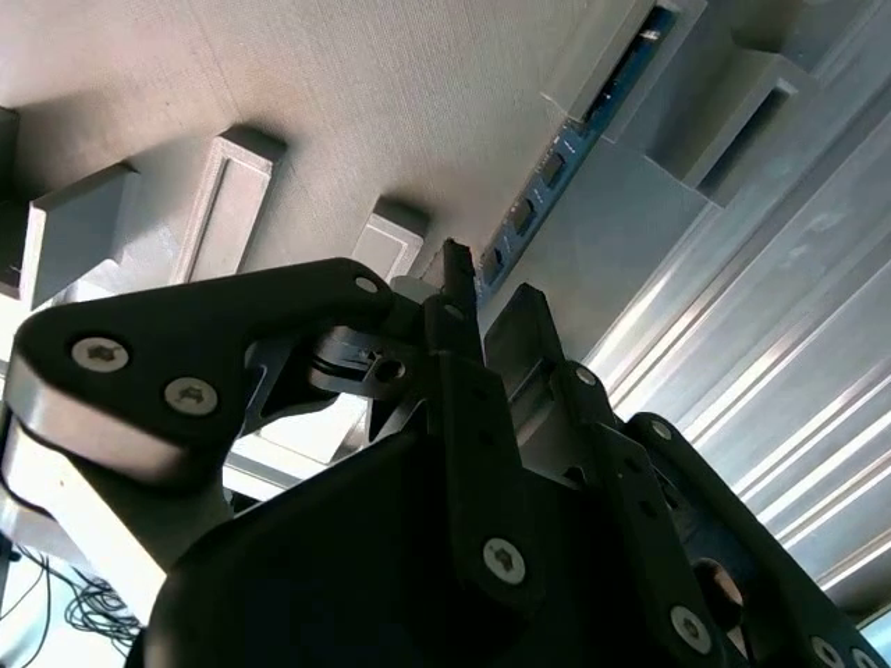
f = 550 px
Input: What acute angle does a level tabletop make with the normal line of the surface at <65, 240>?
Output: 3 deg.
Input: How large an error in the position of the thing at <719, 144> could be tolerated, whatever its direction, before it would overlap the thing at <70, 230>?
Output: 15cm.
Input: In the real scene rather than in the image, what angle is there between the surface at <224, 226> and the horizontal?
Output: 3 deg.
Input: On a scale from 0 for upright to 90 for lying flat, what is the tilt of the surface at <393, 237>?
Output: 83 deg.
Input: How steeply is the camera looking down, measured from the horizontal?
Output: 57 deg.
